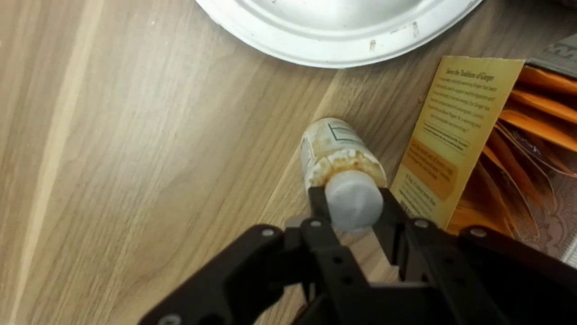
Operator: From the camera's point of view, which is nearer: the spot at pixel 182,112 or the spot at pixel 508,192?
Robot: The spot at pixel 508,192.
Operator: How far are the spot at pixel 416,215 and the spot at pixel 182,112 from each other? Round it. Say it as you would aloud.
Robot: Seventeen centimetres.
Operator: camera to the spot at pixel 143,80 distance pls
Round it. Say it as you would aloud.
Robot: Twenty-two centimetres.
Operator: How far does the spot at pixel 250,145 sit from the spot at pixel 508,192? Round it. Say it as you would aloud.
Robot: Sixteen centimetres.
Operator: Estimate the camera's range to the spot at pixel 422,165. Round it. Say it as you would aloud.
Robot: Twenty-one centimetres.
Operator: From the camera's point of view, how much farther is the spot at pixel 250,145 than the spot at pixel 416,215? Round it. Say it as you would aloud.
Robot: Four centimetres.
